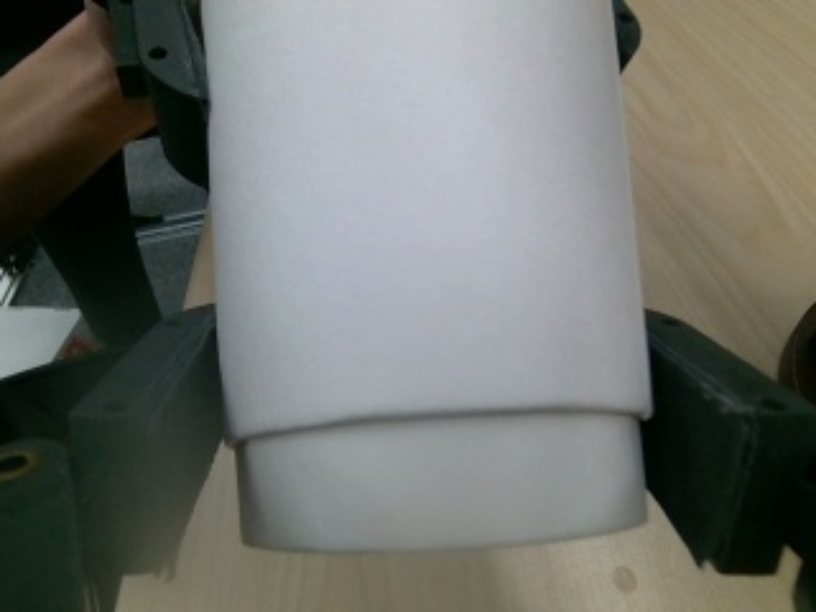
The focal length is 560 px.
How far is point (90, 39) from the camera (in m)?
0.214
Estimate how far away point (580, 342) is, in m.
0.072
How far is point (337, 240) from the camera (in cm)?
7.1
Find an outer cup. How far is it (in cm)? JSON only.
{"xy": [419, 207], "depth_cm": 7.1}
